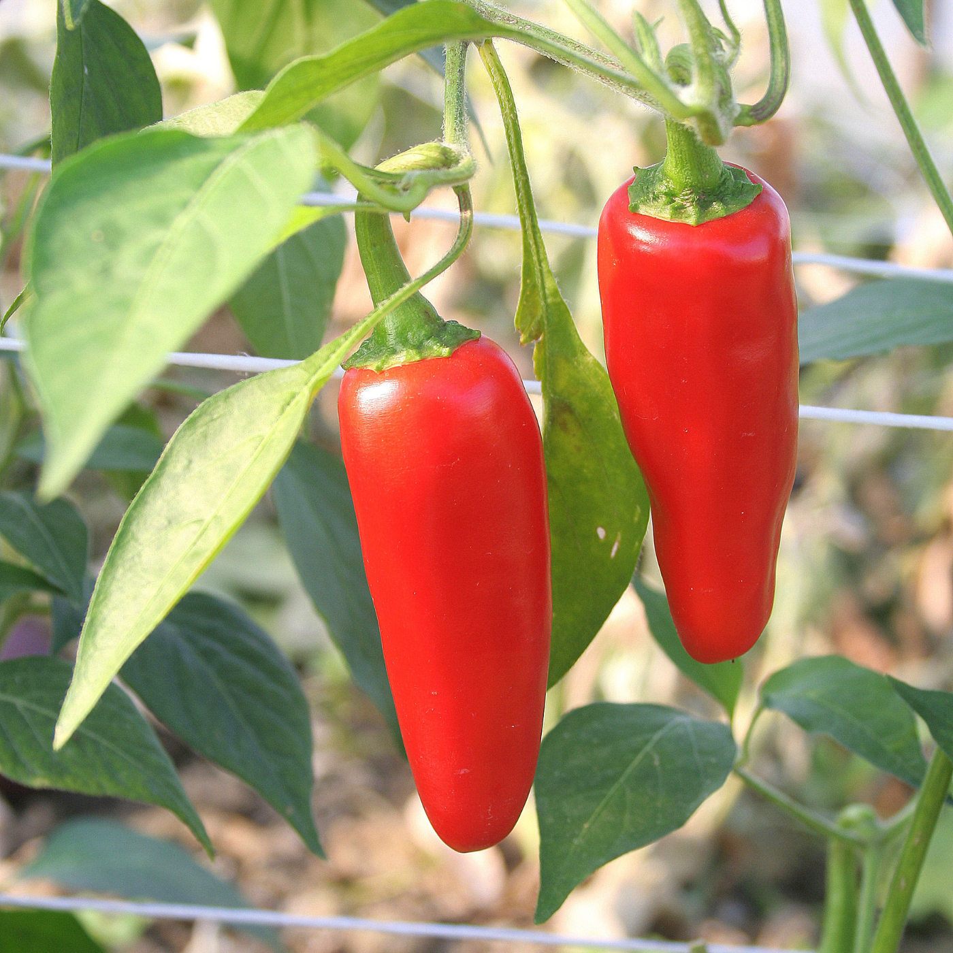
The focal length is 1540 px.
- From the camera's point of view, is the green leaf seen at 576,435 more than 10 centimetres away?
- yes
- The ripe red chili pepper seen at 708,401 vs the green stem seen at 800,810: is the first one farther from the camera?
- no
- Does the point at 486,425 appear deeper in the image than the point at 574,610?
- no
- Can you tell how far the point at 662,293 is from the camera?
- approximately 21.0 centimetres
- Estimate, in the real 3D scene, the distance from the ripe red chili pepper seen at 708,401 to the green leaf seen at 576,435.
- approximately 2.2 centimetres
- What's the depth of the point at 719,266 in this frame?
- approximately 20.6 centimetres
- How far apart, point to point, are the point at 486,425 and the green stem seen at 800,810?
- approximately 13.6 centimetres
